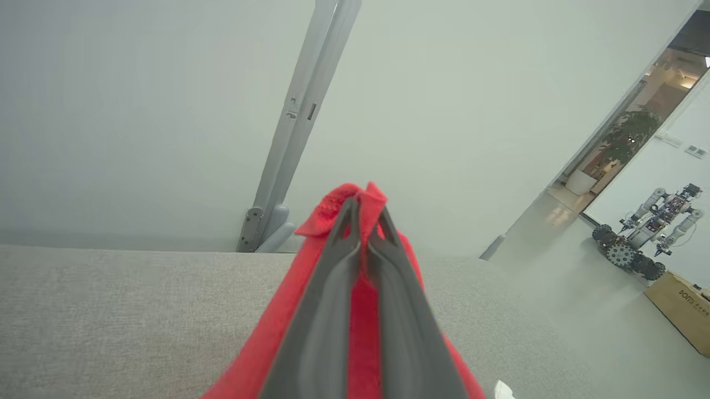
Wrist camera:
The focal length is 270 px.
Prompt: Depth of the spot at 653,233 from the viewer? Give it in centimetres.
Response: 210.0 centimetres

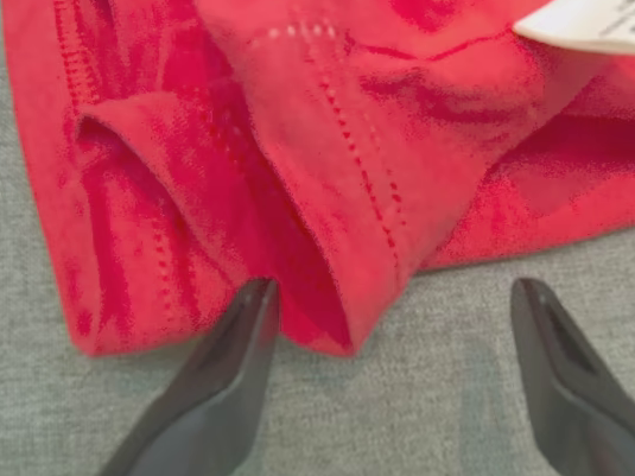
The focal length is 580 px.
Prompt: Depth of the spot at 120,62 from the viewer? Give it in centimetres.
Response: 13.6 centimetres

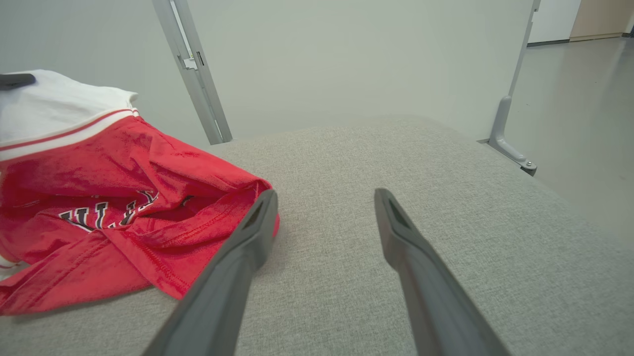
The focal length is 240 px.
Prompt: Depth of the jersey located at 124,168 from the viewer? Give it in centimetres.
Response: 23.2 centimetres

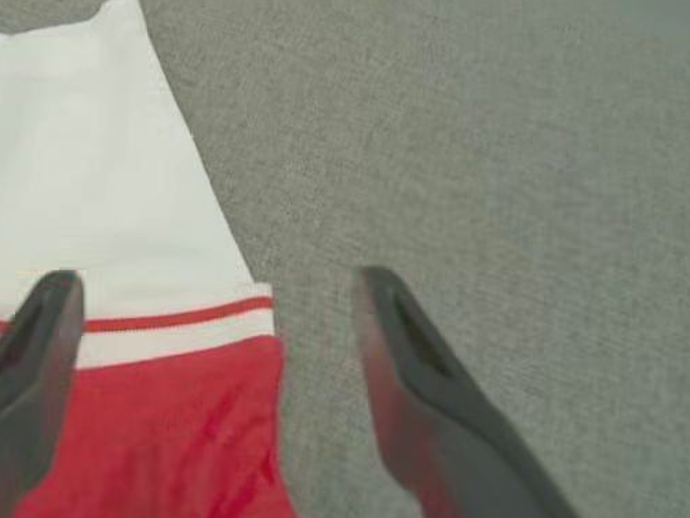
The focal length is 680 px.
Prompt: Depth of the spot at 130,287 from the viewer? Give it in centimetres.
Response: 18.5 centimetres

